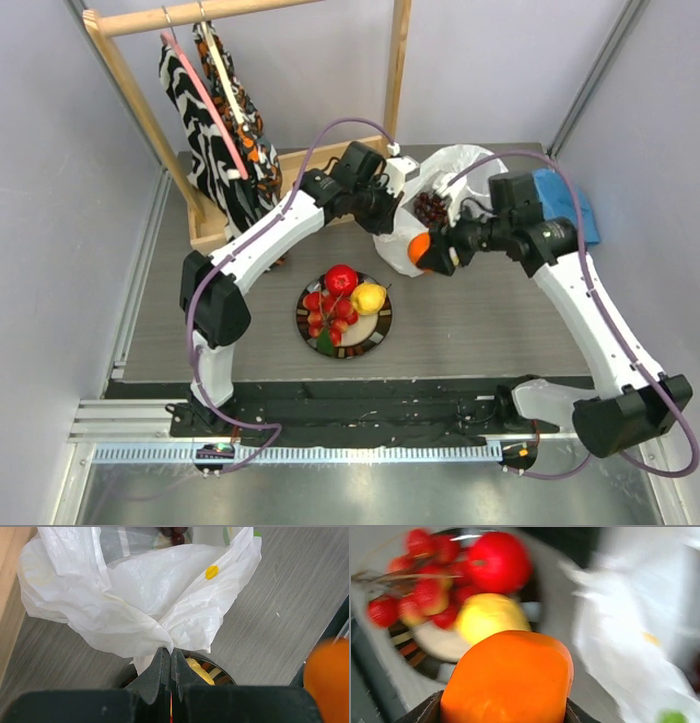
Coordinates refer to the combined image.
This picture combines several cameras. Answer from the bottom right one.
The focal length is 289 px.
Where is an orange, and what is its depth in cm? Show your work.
Position in the image: (507, 705)
Edge pixels: (440, 705), (562, 721)
Span in the image = sqrt((562 - 440)^2 + (721 - 705)^2) = 123 px
Actual span ≈ 5.3 cm
Depth = focal length * actual span / span in the image = 289 * 5.3 / 123 = 12.5 cm
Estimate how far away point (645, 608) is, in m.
0.217
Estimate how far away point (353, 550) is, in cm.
45.6
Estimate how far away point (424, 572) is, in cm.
33.4
